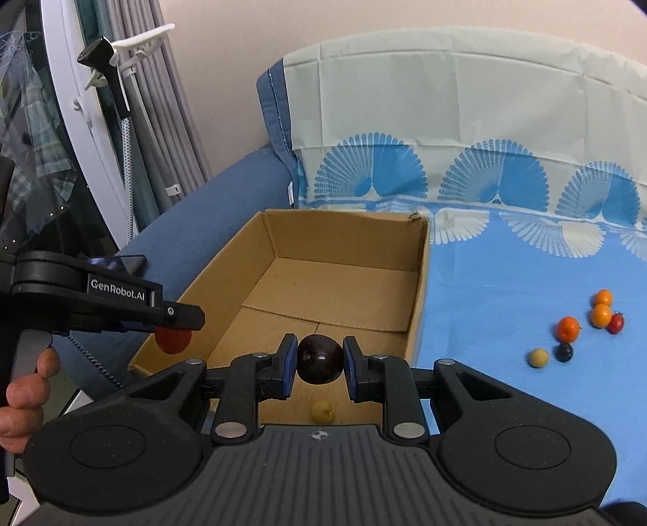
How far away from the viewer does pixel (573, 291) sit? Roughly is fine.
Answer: I'd estimate 0.38 metres.
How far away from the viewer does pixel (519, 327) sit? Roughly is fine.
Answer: I'd estimate 0.37 metres.
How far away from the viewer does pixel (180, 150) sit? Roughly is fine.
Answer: I'd estimate 0.91 metres.
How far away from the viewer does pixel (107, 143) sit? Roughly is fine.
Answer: I'd estimate 0.81 metres.
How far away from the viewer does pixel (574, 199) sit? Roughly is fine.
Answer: I'd estimate 0.50 metres.
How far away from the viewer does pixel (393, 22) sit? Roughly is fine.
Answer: I'd estimate 0.56 metres.
